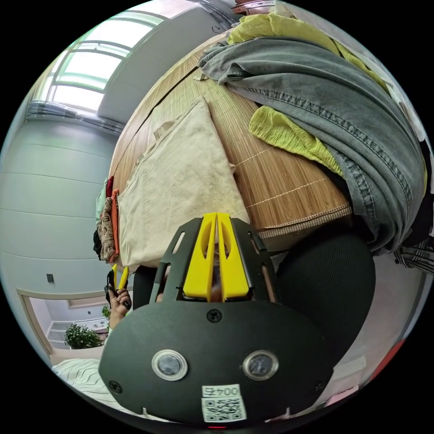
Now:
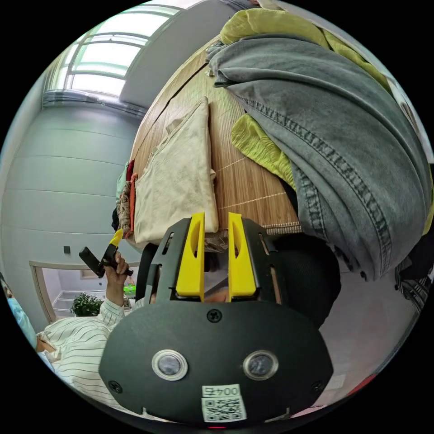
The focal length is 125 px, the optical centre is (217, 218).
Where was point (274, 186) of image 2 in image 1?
[313, 173]
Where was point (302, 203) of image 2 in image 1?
[352, 183]
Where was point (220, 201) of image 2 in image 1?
[248, 198]
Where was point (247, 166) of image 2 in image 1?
[275, 156]
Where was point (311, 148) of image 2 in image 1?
[350, 134]
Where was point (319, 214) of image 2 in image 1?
[368, 190]
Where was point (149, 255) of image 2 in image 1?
[143, 277]
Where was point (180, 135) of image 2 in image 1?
[173, 137]
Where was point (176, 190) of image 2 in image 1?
[178, 194]
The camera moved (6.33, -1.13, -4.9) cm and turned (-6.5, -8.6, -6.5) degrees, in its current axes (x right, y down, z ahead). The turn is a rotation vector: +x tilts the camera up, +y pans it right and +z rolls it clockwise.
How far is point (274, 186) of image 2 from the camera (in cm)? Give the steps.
Same point in image 1: (313, 173)
Lens distortion: too large to triangulate
Depth ≈ 14.0 cm
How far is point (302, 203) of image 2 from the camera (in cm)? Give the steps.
Same point in image 1: (352, 183)
Lens distortion: too large to triangulate
Depth ≈ 10.0 cm
